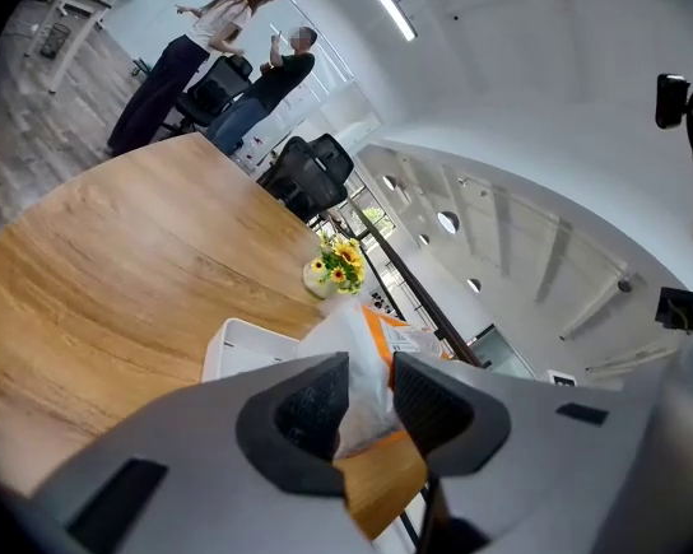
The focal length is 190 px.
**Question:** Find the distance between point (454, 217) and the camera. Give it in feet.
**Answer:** 10.3

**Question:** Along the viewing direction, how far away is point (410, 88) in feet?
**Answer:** 7.7

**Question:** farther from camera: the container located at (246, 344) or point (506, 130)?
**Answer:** point (506, 130)

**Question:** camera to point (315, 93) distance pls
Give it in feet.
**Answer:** 7.6

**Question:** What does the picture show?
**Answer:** A tilted wide-angle view from a gripper at a wooden table with a white tray, a white and orange package and yellow flowers, with two people standing in the background.

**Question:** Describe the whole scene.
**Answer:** A gripper is held over a wooden table, with a white plastic tray and a white and orange package near its jaws and a vase of yellow flowers beyond them. Two people stand by black office chairs at the far end of the table. The room has white walls and a pale ceiling, and the view is tilted.

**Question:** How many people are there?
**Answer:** Two people.

